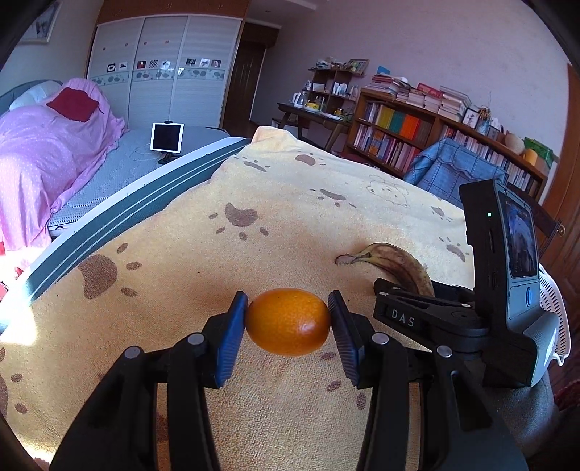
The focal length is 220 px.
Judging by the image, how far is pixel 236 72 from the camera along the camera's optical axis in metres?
3.861

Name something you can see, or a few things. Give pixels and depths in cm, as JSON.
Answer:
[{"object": "orange", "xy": [288, 326], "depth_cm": 9.8}]

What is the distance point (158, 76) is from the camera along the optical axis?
2189mm

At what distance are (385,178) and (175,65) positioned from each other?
3.496m

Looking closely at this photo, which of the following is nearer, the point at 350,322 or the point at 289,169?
the point at 350,322

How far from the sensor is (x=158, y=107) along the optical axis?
2.504 m

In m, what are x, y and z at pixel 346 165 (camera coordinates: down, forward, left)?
(-0.163, 0.467, -0.130)

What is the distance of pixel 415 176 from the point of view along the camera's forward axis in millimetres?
1109

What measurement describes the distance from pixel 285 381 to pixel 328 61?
2985mm

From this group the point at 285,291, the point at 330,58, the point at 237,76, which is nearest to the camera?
the point at 285,291

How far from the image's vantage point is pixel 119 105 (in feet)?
6.973

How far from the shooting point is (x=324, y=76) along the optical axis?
86.08 inches

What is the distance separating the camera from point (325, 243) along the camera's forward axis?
9.82 inches

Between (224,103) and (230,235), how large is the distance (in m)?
3.493

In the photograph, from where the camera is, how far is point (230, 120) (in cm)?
407.2

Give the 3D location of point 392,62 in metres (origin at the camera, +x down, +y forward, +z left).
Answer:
(-1.654, 1.430, -0.977)

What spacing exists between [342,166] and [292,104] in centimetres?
216.2

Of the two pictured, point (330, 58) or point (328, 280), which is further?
point (330, 58)
